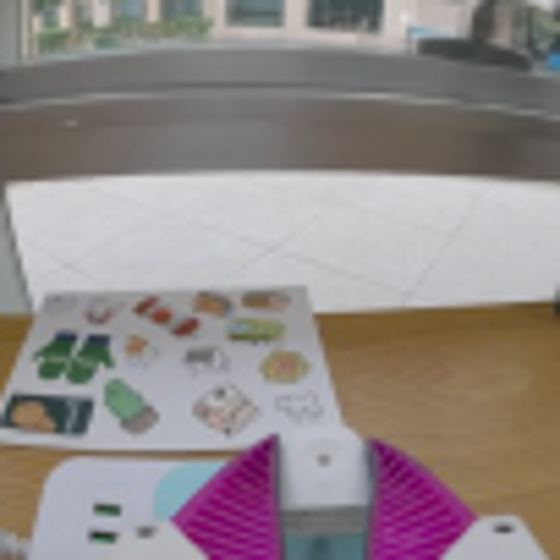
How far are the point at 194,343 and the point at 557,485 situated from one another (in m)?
0.242

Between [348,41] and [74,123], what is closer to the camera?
[74,123]

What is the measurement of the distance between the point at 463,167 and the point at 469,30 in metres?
0.121

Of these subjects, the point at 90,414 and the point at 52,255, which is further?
the point at 52,255

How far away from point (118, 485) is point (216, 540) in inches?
4.52

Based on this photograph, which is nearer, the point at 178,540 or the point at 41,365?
the point at 178,540

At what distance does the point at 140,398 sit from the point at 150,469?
81mm

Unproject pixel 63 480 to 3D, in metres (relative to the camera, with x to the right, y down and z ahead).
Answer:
(-0.099, 0.091, 0.187)

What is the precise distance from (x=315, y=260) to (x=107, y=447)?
6.852ft

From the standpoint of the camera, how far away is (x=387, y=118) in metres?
0.334

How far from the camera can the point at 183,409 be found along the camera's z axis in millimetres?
268

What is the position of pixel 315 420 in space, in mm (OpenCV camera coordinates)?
(19, 79, 262)

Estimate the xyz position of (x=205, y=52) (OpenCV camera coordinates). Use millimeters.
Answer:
(-59, -174, 338)

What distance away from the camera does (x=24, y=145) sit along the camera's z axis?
1.116 feet

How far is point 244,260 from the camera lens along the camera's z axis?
7.601 feet

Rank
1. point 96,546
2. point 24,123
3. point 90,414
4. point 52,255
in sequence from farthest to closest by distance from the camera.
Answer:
point 52,255 → point 24,123 → point 90,414 → point 96,546

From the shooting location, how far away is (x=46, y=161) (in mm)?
351

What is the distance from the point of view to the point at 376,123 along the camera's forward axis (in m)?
0.336

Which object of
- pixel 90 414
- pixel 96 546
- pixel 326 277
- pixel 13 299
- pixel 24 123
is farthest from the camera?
pixel 326 277

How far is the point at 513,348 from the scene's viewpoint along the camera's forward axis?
31.3cm

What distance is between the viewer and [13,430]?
242mm

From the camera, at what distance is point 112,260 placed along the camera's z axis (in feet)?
7.569

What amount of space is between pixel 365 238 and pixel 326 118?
7.197ft
